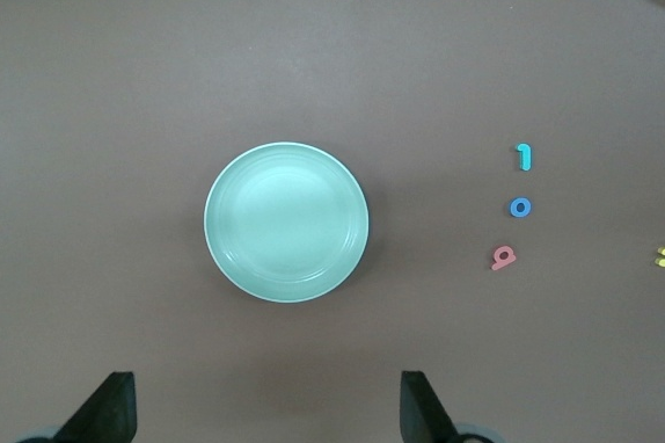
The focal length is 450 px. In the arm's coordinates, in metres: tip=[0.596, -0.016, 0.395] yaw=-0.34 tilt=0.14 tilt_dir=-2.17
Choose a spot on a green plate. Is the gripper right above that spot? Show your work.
Green plate: at (287, 222)
Going straight down, the gripper lands at: (300, 189)
Error right in the image ≈ -0.017 m
Error up in the image ≈ -0.041 m
Image right, in the arm's axes = (cos(yaw), sin(yaw)) = (cos(-0.34), sin(-0.34)) = (0.943, -0.333)
Image up, in the arm's axes = (-sin(yaw), cos(yaw)) = (0.333, 0.943)
Move = error right * image right + error up * image up = -0.017 * (0.943, -0.333) + (-0.041) * (0.333, 0.943) = (-0.030, -0.033) m
New position = tip + move = (0.596, -0.016) + (-0.030, -0.033) = (0.566, -0.049) m
Length of the move = sqrt((-0.030)^2 + (-0.033)^2) = 0.045 m
Lined up (within 0.02 m)? 0.045 >= 0.02, so no
